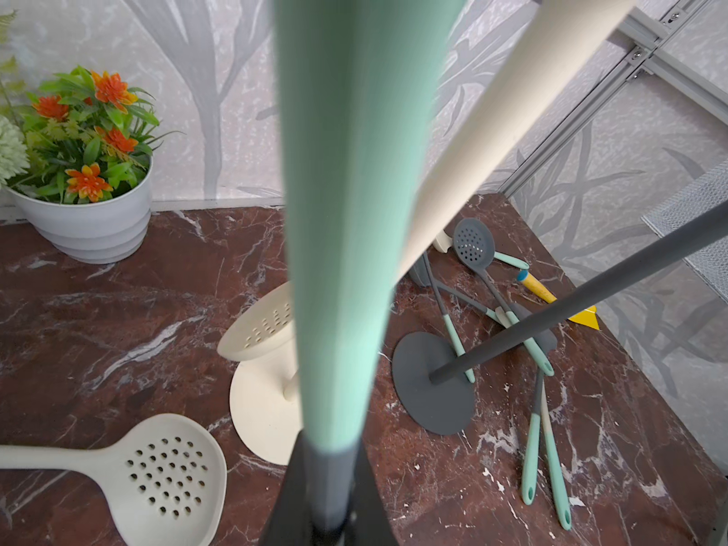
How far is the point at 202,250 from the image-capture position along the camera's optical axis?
0.410 metres

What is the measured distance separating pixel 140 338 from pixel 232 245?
0.164m

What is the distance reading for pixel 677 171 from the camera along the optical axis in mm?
683

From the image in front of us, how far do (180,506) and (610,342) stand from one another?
33.58 inches

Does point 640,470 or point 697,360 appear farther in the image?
point 697,360

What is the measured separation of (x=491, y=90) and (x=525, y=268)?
0.706 metres

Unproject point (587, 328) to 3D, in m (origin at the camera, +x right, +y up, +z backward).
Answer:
(0.486, -0.115, -0.724)

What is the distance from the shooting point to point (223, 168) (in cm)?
45.0

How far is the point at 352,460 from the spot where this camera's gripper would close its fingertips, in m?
0.043

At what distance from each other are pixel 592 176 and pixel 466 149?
871mm

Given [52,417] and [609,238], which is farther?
[609,238]

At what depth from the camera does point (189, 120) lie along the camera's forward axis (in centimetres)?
37.4

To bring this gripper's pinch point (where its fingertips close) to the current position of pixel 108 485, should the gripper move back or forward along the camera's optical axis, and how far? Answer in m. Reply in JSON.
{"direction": "forward", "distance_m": 0.154}

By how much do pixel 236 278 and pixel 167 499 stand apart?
0.238 metres

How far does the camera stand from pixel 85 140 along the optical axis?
24.9cm

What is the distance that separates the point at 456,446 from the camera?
429 mm

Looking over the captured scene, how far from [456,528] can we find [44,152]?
558 millimetres

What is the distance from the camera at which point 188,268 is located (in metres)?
0.387

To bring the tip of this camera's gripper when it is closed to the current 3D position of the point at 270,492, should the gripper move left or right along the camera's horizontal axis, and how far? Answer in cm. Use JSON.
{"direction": "left", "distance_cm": 8.9}

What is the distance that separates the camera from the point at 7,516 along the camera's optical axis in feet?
0.717

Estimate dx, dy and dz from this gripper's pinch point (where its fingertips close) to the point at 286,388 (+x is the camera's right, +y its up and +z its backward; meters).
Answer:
(-0.084, -0.077, -0.258)

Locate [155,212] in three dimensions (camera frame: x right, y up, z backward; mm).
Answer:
(-297, 81, -407)

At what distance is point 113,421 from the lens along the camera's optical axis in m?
0.278

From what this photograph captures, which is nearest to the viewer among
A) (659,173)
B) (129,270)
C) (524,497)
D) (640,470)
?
(129,270)

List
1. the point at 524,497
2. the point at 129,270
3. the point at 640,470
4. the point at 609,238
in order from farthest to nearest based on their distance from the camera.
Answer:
the point at 609,238, the point at 640,470, the point at 524,497, the point at 129,270

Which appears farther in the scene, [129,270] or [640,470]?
[640,470]

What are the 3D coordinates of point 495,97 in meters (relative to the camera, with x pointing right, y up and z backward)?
(0.041, 0.052, -0.101)
